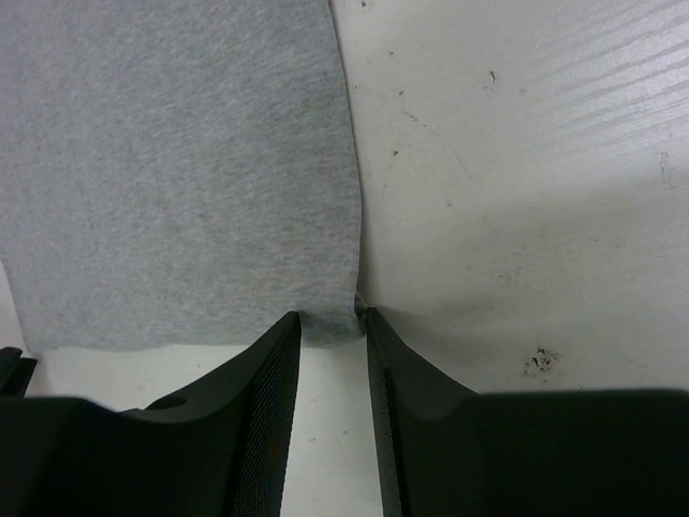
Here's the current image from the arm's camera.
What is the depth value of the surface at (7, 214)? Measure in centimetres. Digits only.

35.8

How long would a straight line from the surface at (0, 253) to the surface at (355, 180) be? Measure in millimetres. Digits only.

398

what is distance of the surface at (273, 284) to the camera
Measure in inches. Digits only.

7.1

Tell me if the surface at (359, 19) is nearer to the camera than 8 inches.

Yes.

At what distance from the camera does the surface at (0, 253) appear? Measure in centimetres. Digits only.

38.6

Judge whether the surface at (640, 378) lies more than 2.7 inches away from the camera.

Yes.

